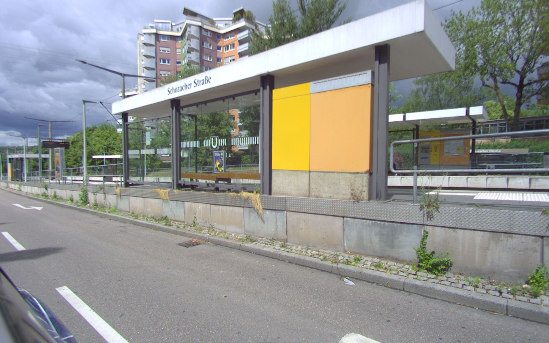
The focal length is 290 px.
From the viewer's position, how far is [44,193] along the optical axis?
18.9 meters

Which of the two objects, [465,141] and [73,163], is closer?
[465,141]

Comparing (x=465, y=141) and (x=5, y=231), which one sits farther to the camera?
(x=465, y=141)

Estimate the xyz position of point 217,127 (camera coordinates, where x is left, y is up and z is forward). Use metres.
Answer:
(7.18, 5.67, 39.11)

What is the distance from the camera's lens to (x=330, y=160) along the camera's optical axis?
15.8 feet

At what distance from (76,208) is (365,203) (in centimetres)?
1292

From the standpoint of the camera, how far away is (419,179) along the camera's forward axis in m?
4.02

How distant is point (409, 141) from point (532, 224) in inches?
64.5

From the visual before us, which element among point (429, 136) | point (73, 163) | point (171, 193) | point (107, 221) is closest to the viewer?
point (429, 136)

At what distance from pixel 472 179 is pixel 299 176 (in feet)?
29.4

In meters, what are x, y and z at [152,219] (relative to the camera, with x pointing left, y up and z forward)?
(3.57, -1.46, 8.67)

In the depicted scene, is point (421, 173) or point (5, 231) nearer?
point (421, 173)

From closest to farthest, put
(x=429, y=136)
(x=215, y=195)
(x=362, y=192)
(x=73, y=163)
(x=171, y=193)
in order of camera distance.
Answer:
(x=429, y=136) → (x=362, y=192) → (x=215, y=195) → (x=171, y=193) → (x=73, y=163)

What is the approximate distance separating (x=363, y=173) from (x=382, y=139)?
1.87 feet

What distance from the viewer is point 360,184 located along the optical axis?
14.8ft

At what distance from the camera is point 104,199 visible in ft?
38.5

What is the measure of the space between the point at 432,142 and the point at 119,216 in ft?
30.9

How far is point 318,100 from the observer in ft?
16.3

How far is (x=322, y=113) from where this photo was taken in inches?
194

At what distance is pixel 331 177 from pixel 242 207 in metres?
2.25

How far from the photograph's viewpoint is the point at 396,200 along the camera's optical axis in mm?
4444

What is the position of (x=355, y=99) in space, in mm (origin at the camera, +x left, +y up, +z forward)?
(-1357, 1100, 4525)

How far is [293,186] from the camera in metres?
5.37
